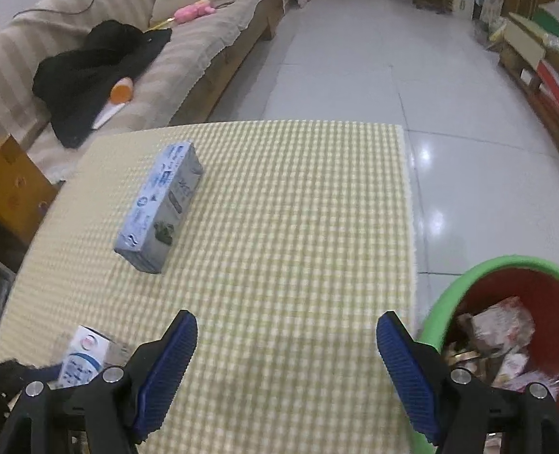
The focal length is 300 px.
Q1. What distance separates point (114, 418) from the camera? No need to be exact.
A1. approx. 6 cm

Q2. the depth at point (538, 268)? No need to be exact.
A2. approx. 21 cm

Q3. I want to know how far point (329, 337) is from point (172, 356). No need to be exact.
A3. approx. 17 cm

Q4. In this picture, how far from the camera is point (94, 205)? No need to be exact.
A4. approx. 37 cm

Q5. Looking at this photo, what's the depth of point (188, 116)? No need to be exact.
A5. approx. 83 cm

